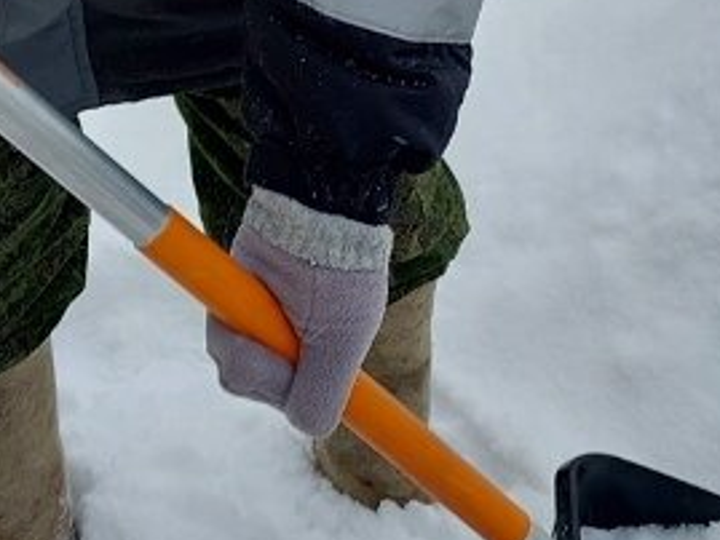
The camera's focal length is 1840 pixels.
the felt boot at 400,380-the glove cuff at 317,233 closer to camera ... the glove cuff
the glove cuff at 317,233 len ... 0.10 meters
